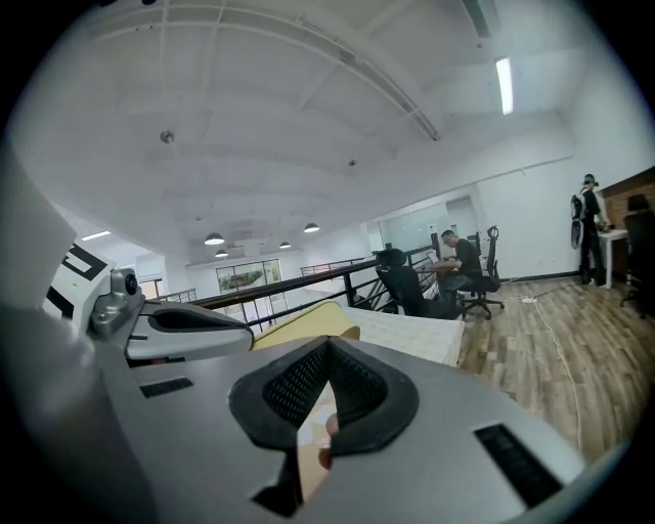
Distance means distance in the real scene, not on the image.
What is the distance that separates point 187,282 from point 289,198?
16.258 ft

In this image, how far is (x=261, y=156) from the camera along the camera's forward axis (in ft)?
9.230

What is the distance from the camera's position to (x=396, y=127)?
254.7 centimetres

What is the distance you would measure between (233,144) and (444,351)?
3.813 m

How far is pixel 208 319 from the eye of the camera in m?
0.113

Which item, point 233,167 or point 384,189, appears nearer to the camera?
point 233,167

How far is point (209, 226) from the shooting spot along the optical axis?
4.778 m

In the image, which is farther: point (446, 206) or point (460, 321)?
point (446, 206)

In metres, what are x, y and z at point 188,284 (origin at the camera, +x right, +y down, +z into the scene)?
(-5.275, 0.916, 4.618)

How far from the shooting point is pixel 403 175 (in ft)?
11.450

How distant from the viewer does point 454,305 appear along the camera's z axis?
41.44 inches

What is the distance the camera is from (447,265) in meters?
1.721

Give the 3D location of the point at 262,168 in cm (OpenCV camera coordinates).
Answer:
(-157.7, -217.0, 319.8)

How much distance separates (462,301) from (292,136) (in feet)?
13.948

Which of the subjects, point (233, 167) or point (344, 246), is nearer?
point (233, 167)

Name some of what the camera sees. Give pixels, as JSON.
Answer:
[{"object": "tan strip", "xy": [308, 320]}]

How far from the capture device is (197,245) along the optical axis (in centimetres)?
495.5

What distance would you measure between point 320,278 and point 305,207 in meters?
5.108
